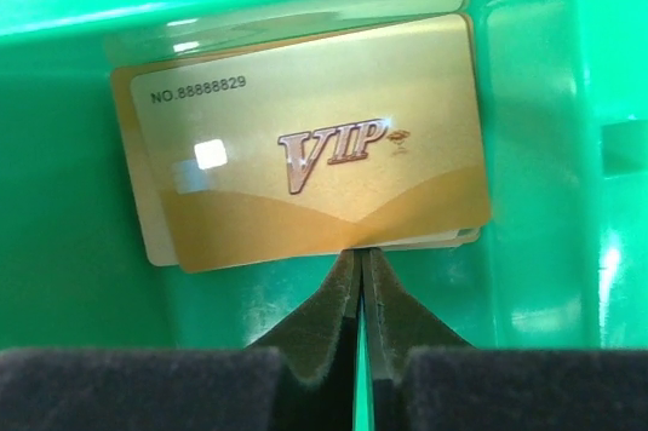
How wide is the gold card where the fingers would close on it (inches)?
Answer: 2.1
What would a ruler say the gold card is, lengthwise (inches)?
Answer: 3.5
